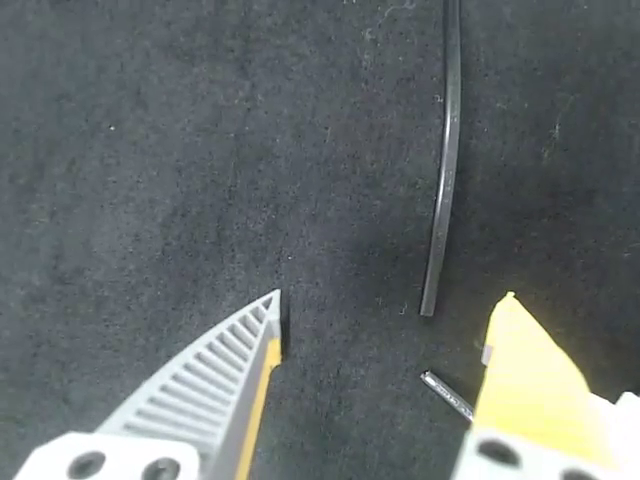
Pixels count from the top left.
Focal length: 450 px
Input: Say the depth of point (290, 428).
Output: Around 16.7 centimeters.
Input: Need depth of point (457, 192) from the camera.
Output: Around 16.0 centimeters.
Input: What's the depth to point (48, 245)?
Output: Around 15.8 centimeters.
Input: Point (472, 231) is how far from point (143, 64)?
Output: Around 12.7 centimeters.
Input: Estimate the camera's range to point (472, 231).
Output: Around 16.2 centimeters.
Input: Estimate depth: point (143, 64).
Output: Around 15.4 centimeters.
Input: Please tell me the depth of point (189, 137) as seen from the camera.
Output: Around 15.6 centimeters.
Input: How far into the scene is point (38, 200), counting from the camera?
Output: Around 15.6 centimeters.
